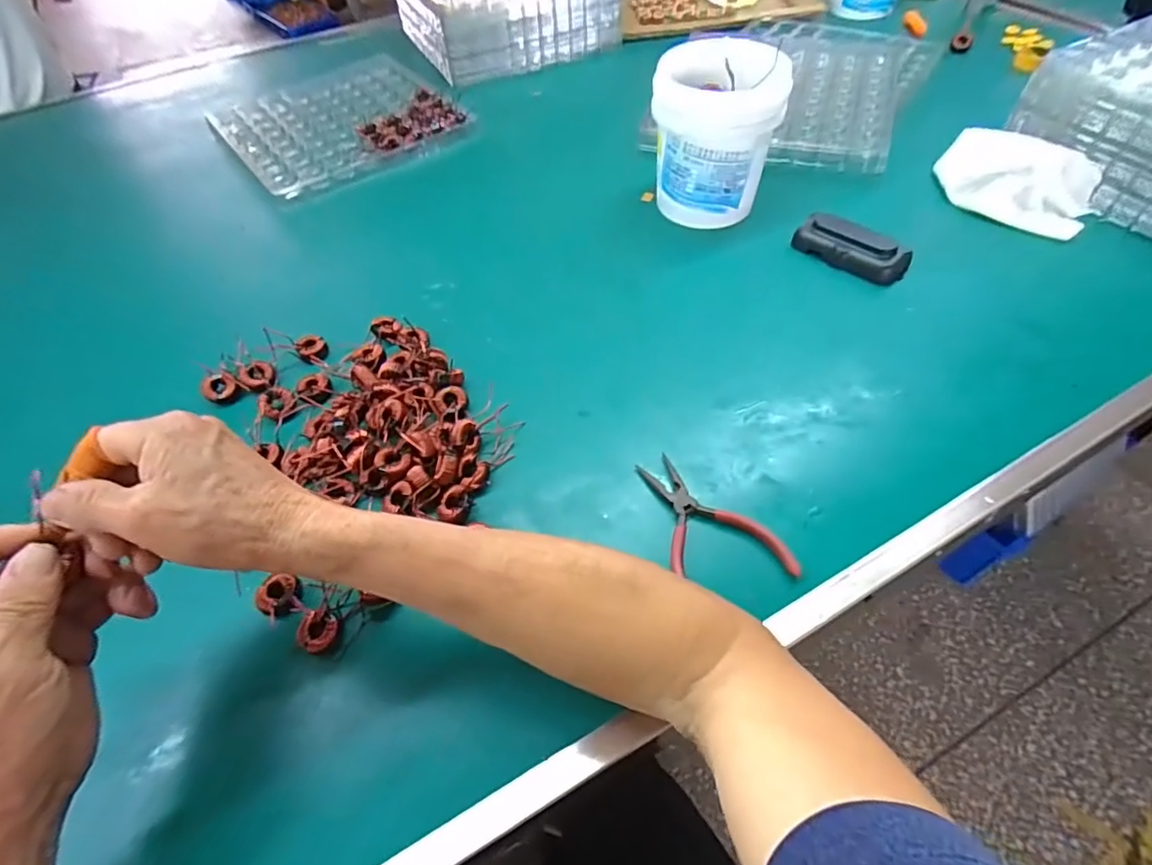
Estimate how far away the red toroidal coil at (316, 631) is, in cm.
35.2
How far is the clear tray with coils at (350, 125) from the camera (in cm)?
77.1
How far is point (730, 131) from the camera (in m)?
0.52
